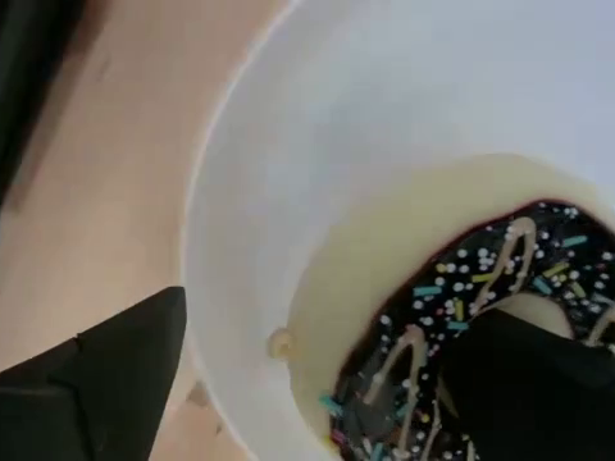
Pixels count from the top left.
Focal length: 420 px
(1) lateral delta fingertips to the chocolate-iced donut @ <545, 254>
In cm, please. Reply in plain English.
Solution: Compared with the fingertips, the chocolate-iced donut @ <545, 254> sits off to the side by 5.0 centimeters right.
